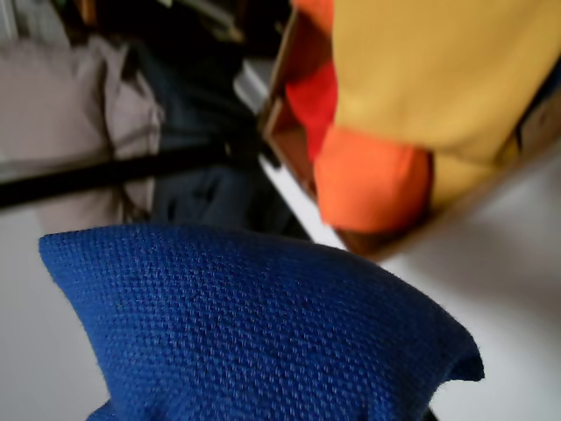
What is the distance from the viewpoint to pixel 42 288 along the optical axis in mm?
896

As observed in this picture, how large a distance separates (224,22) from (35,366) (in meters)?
1.094

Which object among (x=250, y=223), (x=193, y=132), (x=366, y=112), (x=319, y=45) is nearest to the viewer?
(x=366, y=112)

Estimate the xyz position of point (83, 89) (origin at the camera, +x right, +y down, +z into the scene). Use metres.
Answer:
(-0.516, -0.331, 0.806)

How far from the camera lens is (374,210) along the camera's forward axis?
17.4cm

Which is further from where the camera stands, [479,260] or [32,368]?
[32,368]

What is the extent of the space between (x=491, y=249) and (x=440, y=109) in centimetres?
12.0

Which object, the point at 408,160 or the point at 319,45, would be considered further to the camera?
the point at 319,45

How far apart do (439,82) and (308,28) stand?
0.370 ft

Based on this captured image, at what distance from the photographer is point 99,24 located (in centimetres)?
58.7

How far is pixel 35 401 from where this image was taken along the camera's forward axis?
901 mm

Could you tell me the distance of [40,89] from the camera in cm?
77.6

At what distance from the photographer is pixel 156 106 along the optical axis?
825mm

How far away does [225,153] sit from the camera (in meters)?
0.334

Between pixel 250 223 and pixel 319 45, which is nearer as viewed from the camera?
pixel 319 45

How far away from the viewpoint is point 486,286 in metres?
0.215

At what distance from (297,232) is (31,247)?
858 mm

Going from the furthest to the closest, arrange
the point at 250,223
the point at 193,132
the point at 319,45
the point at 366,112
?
the point at 193,132 → the point at 250,223 → the point at 319,45 → the point at 366,112

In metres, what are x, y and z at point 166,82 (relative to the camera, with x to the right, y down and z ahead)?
(-0.275, -0.326, 0.751)

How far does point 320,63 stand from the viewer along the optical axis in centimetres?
23.4

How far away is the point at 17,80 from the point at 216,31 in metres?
0.523

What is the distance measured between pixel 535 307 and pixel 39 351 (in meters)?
1.182

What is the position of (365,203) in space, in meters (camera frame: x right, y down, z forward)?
(0.050, -0.006, 0.175)
